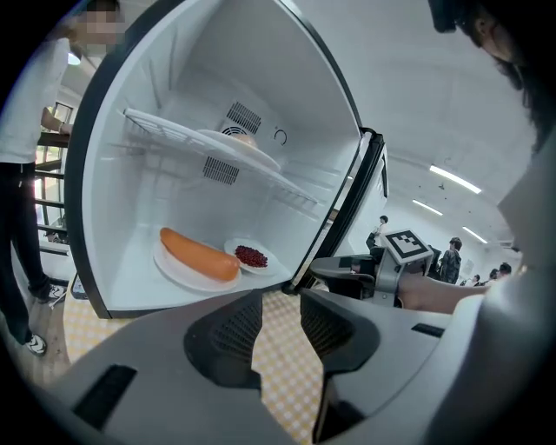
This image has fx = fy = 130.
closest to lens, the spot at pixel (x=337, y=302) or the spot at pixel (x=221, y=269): the spot at pixel (x=337, y=302)
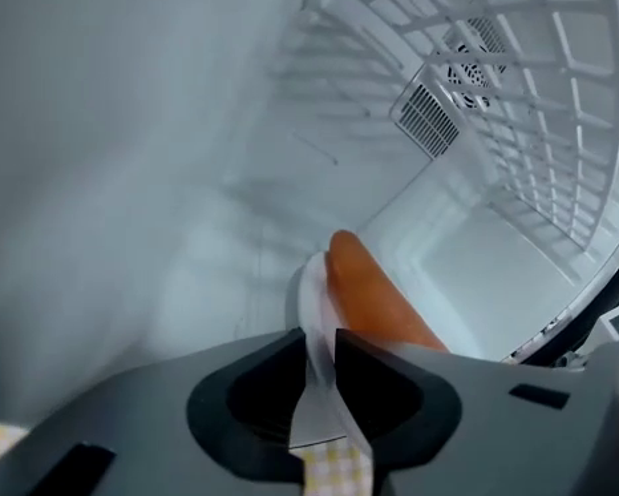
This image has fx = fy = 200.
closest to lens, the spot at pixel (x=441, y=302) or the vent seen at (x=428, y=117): the vent seen at (x=428, y=117)
